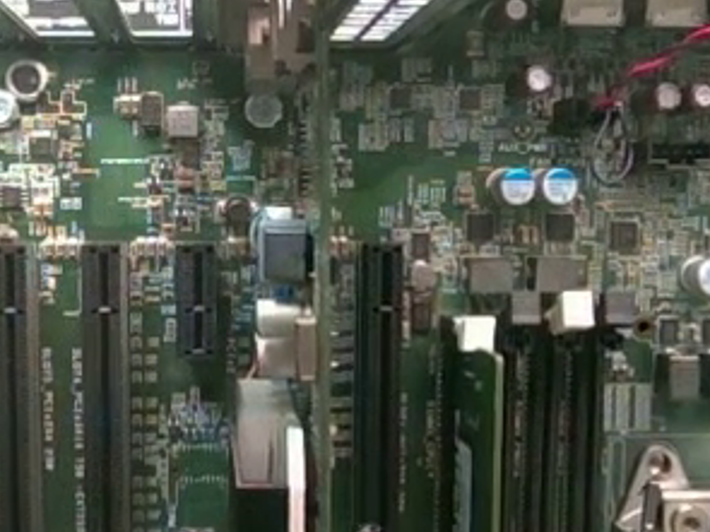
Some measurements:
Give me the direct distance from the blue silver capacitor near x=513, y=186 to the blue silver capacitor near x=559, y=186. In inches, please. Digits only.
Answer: 0.4
